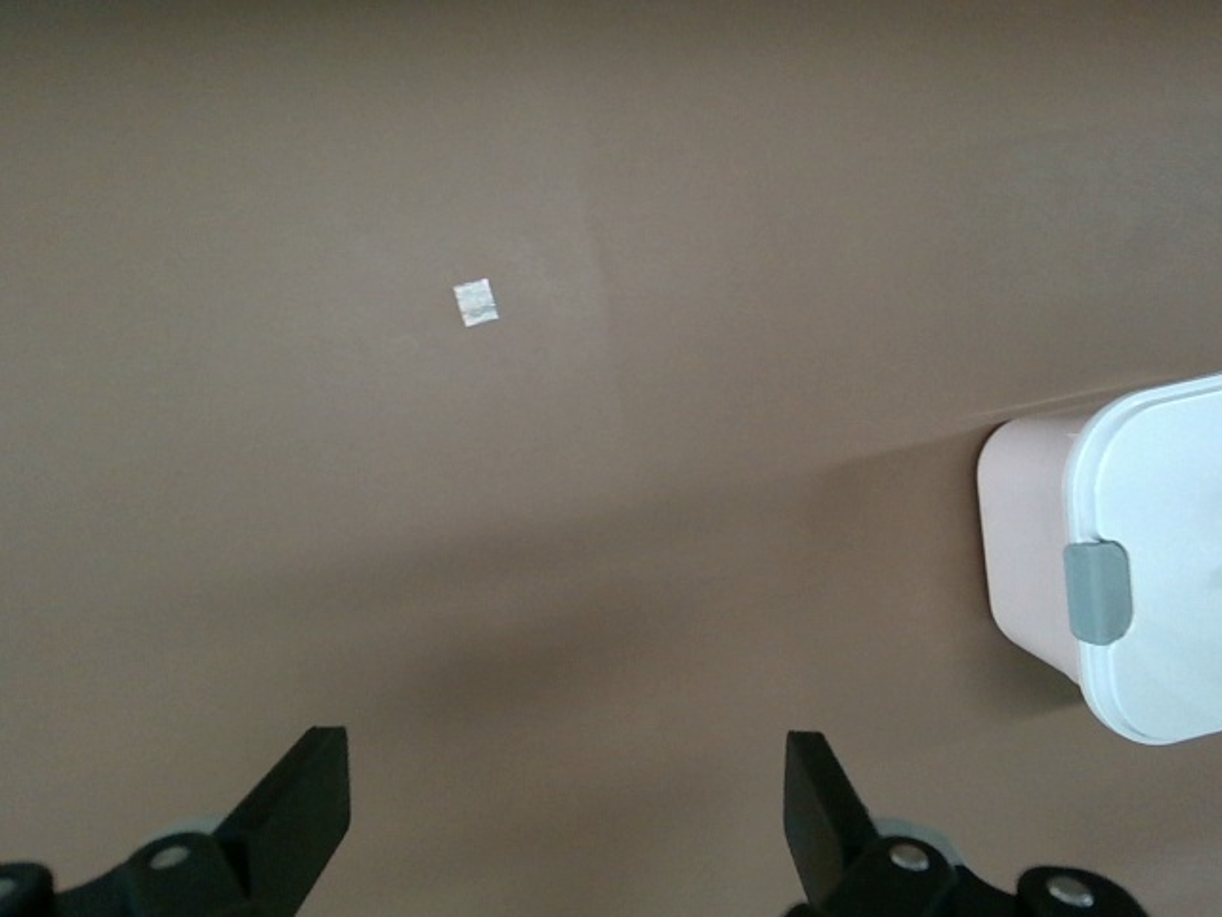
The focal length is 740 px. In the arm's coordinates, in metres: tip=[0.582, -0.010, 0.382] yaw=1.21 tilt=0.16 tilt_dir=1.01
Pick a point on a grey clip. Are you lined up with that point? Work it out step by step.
Grey clip: at (1096, 568)
Where the gripper would land: (521, 491)
Offset right in the image: about 0.347 m
Offset up in the image: about -0.040 m
Image right, in the arm's axes = (cos(yaw), sin(yaw)) = (cos(1.21), sin(1.21)) = (0.353, 0.936)
Image up, in the arm's axes = (-sin(yaw), cos(yaw)) = (-0.936, 0.353)
Move = offset right * image right + offset up * image up = 0.347 * (0.353, 0.936) + (-0.040) * (-0.936, 0.353) = (0.160, 0.311) m
New position = tip + move = (0.582, -0.010) + (0.160, 0.311) = (0.742, 0.301) m
Length of the move = sqrt(0.160^2 + 0.311^2) = 0.350 m
Lined up (within 0.02 m)? 0.350 >= 0.02, so no
